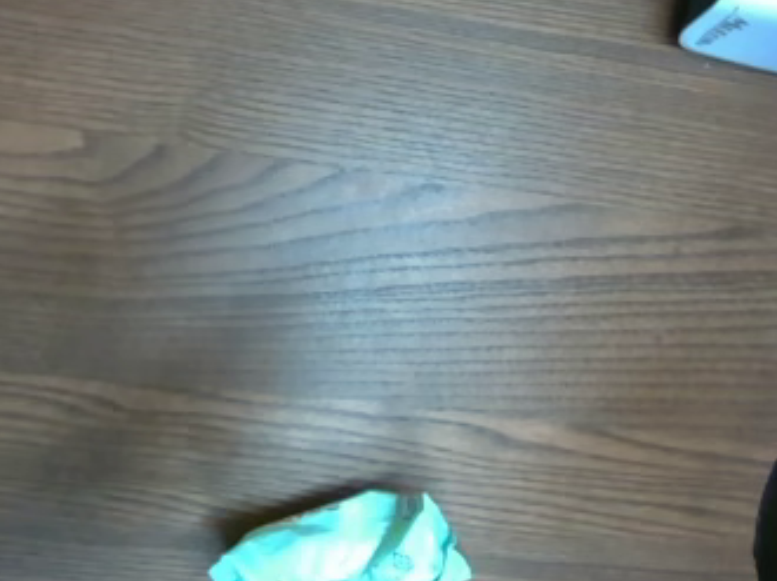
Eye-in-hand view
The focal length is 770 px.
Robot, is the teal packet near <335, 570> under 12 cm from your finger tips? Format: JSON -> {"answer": false}
